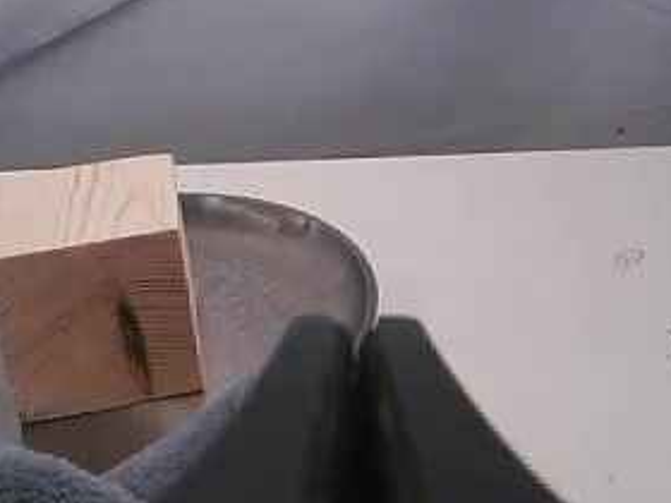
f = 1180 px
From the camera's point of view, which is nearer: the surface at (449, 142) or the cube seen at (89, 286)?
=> the cube seen at (89, 286)
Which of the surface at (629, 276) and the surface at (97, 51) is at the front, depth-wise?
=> the surface at (629, 276)
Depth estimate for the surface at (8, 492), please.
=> about 0.297 metres
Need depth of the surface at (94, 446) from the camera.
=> about 0.496 metres
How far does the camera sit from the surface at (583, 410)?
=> about 0.485 metres
